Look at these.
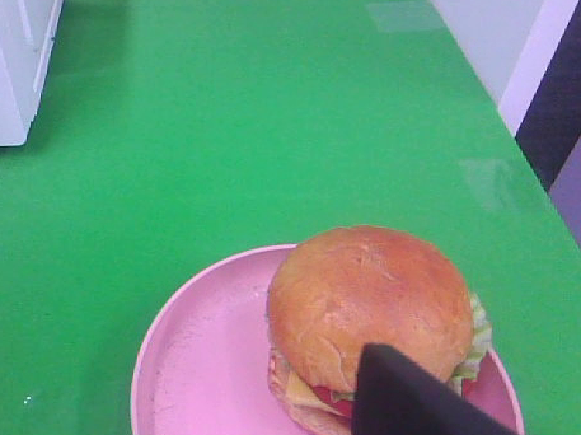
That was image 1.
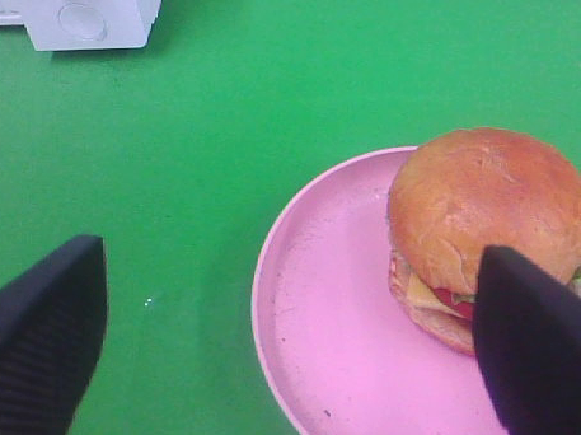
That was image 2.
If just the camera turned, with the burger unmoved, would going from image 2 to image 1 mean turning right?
yes

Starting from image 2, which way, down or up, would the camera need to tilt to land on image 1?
up

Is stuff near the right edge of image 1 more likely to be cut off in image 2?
yes

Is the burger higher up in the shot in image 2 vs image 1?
yes

